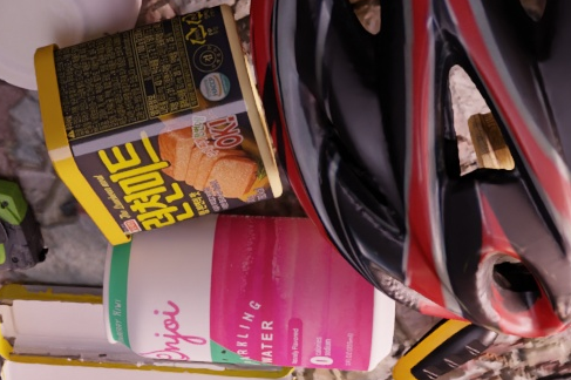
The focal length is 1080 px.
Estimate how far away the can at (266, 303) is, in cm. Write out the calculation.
Edges: (103, 286), (393, 301)
Actual span: about 17.4 cm
Span in pixels = sqrt((393 - 103)^2 + (301 - 286)^2) = 290 px
Depth = focal length * actual span / span in pixels = 1080 * 17.4 / 290 = 64.8 cm
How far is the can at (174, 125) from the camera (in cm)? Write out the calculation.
Edges: (49, 156), (257, 95)
Actual span: about 11.5 cm
Span in pixels = sqrt((257 - 49)^2 + (156 - 95)^2) = 217 px
Depth = focal length * actual span / span in pixels = 1080 * 11.5 / 217 = 57.2 cm
